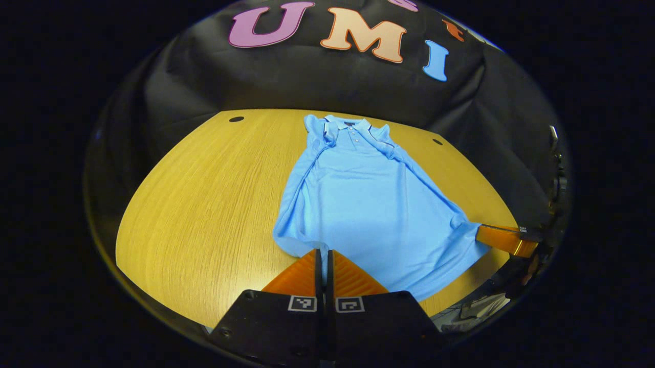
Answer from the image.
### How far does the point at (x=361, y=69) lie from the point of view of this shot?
44.6 centimetres or so.

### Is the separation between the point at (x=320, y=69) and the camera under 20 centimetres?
Nope

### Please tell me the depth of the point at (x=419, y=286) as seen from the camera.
Approximately 14.7 centimetres.

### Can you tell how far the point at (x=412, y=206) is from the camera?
Its depth is about 26.0 centimetres.

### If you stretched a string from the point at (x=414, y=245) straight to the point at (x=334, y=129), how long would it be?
Best guess: 37.8 centimetres.

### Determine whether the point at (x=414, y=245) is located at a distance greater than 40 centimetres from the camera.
Nope

